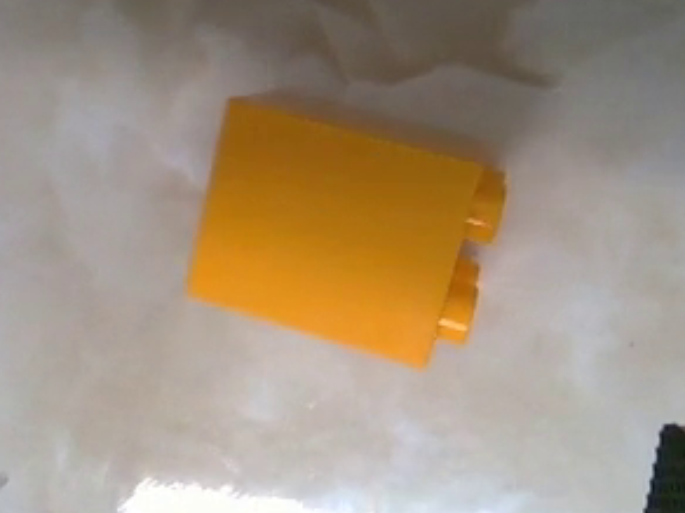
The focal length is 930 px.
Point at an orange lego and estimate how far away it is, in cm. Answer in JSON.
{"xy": [338, 226], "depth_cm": 13.5}
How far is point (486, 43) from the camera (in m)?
0.159
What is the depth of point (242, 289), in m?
0.140
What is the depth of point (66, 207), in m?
0.180
